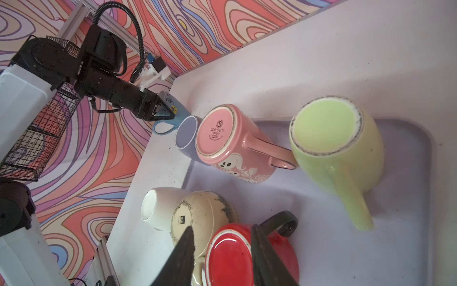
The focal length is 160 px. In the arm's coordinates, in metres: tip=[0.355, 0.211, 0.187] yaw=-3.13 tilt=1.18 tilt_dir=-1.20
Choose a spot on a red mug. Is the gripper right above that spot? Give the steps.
Red mug: pixel (229, 258)
Spot straight below the gripper: (303, 244)
Error right in the picture ≈ -0.058 m
Error up in the picture ≈ -0.013 m
Picture right, in the arm's axes = (cos(yaw), sin(yaw)) = (cos(-3.13), sin(-3.13)) = (-1.000, -0.012)
Picture up, in the arm's axes = (-sin(yaw), cos(yaw)) = (0.012, -1.000)
Move = error right × picture right + error up × picture up = -0.058 × (-1.000, -0.012) + (-0.013) × (0.012, -1.000) = (0.058, 0.014) m
New position = tip + move = (0.355, 0.211) + (0.058, 0.014) = (0.413, 0.225) m
Distance to move = √(0.058² + 0.014²) = 0.060 m
Lined up (within 0.02 m)? 0.060 ≥ 0.02, so no
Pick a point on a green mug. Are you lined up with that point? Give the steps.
Green mug: pixel (335, 138)
Spot straight below the gripper: (303, 244)
Error right in the picture ≈ 0.074 m
Error up in the picture ≈ 0.065 m
Picture right, in the arm's axes = (cos(yaw), sin(yaw)) = (cos(-3.13), sin(-3.13)) = (-1.000, -0.012)
Picture up, in the arm's axes = (-sin(yaw), cos(yaw)) = (0.012, -1.000)
Move = error right × picture right + error up × picture up = 0.074 × (-1.000, -0.012) + 0.065 × (0.012, -1.000) = (-0.073, -0.066) m
New position = tip + move = (0.355, 0.211) + (-0.073, -0.066) = (0.282, 0.145) m
Distance to move = √((-0.073)² + (-0.066)²) = 0.098 m
Lined up (within 0.02 m)? 0.098 ≥ 0.02, so no
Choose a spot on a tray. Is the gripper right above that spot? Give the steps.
Tray: pixel (343, 255)
Spot straight below the gripper: (303, 244)
Error right in the picture ≈ 0.039 m
Error up in the picture ≈ -0.011 m
Picture right, in the arm's axes = (cos(yaw), sin(yaw)) = (cos(-3.13), sin(-3.13)) = (-1.000, -0.012)
Picture up, in the arm's axes = (-sin(yaw), cos(yaw)) = (0.012, -1.000)
Move = error right × picture right + error up × picture up = 0.039 × (-1.000, -0.012) + (-0.011) × (0.012, -1.000) = (-0.039, 0.011) m
New position = tip + move = (0.355, 0.211) + (-0.039, 0.011) = (0.316, 0.222) m
Distance to move = √((-0.039)² + 0.011²) = 0.041 m
Lined up (within 0.02 m)? 0.041 ≥ 0.02, so no
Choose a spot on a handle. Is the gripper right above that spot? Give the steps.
Handle: pixel (350, 193)
Spot straight below the gripper: (303, 244)
Error right in the picture ≈ 0.067 m
Error up in the picture ≈ 0.030 m
Picture right, in the arm's axes = (cos(yaw), sin(yaw)) = (cos(-3.13), sin(-3.13)) = (-1.000, -0.012)
Picture up, in the arm's axes = (-sin(yaw), cos(yaw)) = (0.012, -1.000)
Move = error right × picture right + error up × picture up = 0.067 × (-1.000, -0.012) + 0.030 × (0.012, -1.000) = (-0.067, -0.031) m
New position = tip + move = (0.355, 0.211) + (-0.067, -0.031) = (0.288, 0.180) m
Distance to move = √((-0.067)² + (-0.031)²) = 0.074 m
Lined up (within 0.02 m)? 0.074 ≥ 0.02, so no
